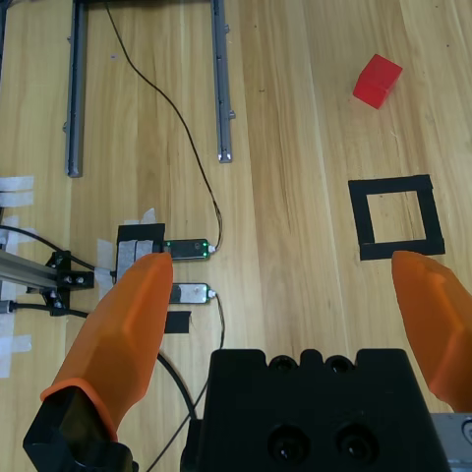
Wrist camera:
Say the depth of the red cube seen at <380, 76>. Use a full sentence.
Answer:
The red cube seen at <380, 76> lies at roughly 469 millimetres from the camera.
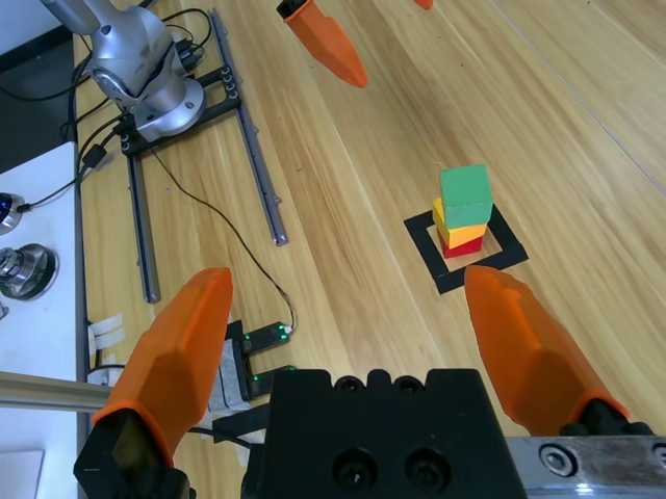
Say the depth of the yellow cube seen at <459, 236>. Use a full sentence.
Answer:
The yellow cube seen at <459, 236> lies at roughly 397 millimetres from the camera.
